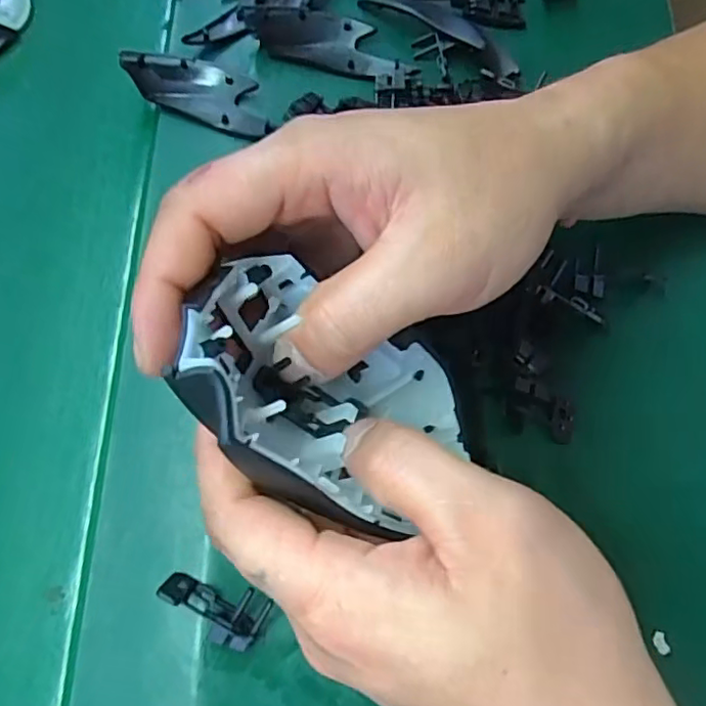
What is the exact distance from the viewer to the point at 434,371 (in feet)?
0.756

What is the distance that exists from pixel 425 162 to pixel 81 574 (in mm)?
226

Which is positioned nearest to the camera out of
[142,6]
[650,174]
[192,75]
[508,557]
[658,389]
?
[508,557]

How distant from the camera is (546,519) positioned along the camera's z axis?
17.3cm

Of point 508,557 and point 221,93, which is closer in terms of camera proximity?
point 508,557

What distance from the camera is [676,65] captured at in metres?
0.241

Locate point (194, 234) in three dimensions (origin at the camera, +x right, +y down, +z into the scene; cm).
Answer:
(-4.6, -3.4, 18.0)

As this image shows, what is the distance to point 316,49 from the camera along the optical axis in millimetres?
355

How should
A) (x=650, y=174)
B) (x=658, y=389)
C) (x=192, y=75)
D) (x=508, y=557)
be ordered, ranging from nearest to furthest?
(x=508, y=557), (x=650, y=174), (x=658, y=389), (x=192, y=75)

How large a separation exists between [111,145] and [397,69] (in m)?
0.164

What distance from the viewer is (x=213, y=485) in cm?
18.7

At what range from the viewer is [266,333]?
8.24 inches

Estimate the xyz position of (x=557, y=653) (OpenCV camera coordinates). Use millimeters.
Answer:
(52, 76, 157)

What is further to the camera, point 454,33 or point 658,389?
point 454,33

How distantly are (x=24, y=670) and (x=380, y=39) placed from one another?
36.1 centimetres

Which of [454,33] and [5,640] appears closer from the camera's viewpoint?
[5,640]

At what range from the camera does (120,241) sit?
0.326 m

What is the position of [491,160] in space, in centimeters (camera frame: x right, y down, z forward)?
(4.3, -6.0, 19.3)

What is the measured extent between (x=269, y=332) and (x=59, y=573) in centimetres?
15.8

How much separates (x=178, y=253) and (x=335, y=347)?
0.175 ft

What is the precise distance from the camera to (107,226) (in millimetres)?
329

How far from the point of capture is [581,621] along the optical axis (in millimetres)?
162

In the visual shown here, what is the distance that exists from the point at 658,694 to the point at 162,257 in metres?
0.181
